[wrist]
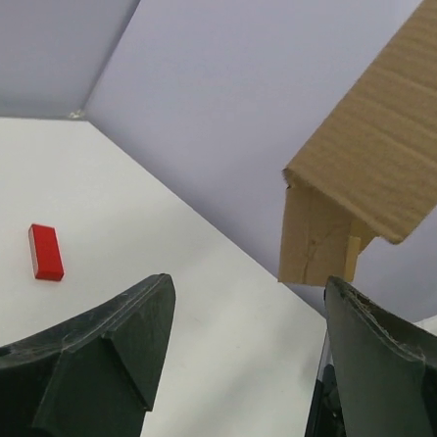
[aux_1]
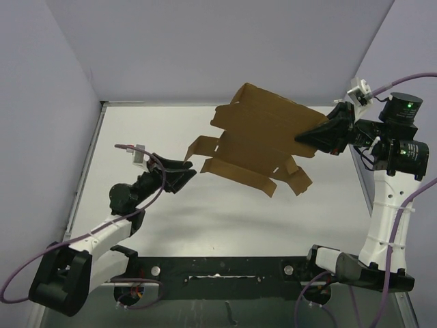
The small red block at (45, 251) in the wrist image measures 3 cm across.
